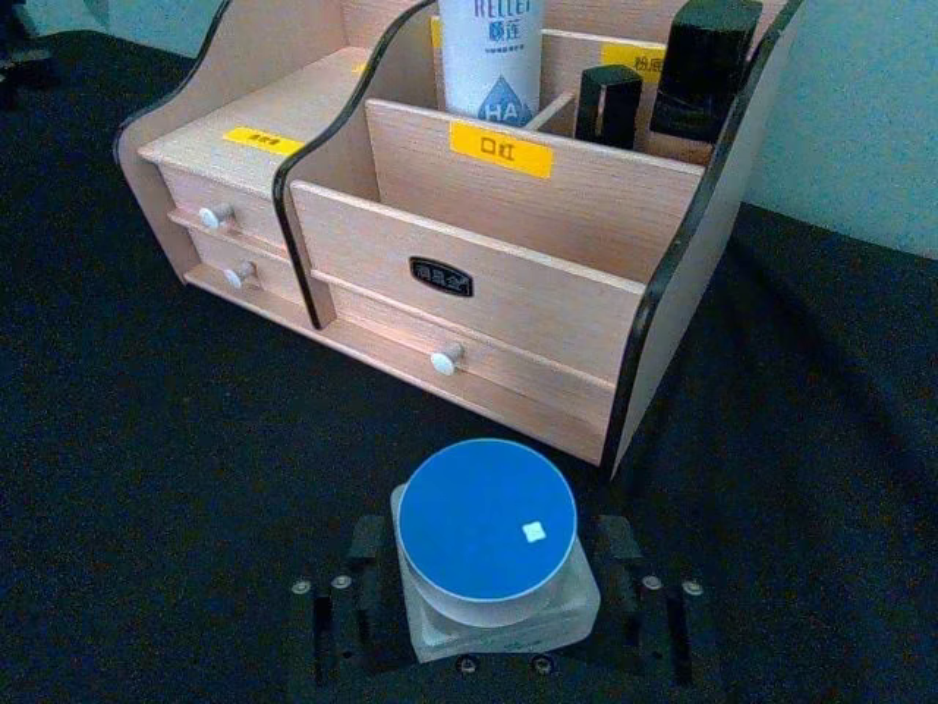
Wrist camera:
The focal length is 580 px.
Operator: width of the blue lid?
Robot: Roughly 4.4cm.
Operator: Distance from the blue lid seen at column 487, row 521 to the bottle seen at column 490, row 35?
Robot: I'd say 19.2cm.
